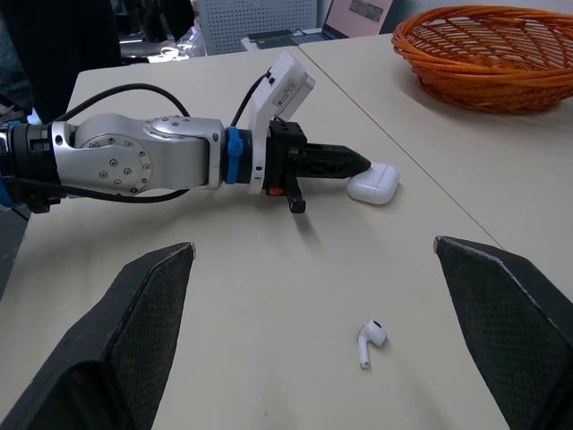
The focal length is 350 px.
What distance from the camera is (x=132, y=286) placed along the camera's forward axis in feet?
0.235

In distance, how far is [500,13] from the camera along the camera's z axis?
53.9 centimetres

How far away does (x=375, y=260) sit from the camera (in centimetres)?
28.1

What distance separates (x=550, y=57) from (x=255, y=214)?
1.641 feet

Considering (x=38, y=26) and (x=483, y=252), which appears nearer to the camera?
(x=483, y=252)

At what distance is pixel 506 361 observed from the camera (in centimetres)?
7.2

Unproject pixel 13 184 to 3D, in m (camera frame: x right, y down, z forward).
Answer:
(-0.197, -0.023, 0.247)

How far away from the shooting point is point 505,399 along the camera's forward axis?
0.072 metres

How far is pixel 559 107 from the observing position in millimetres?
456

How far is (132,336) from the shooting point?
0.064 meters

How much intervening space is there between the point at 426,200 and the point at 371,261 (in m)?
0.100

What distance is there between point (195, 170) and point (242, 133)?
0.169ft

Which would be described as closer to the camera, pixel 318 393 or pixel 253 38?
pixel 318 393

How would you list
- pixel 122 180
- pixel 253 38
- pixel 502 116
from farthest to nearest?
1. pixel 253 38
2. pixel 502 116
3. pixel 122 180

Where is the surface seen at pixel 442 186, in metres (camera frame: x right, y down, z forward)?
(0.156, -0.030, 0.347)

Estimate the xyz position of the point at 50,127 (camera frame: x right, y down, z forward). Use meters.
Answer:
(-0.177, -0.066, 0.258)

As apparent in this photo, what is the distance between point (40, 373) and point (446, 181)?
364 millimetres

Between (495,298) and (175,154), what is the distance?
0.255 m

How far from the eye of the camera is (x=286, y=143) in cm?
29.7

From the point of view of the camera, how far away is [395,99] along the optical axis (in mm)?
491

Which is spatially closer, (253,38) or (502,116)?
(502,116)

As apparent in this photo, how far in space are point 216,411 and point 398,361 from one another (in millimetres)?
114

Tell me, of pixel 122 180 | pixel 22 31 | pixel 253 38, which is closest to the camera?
pixel 122 180
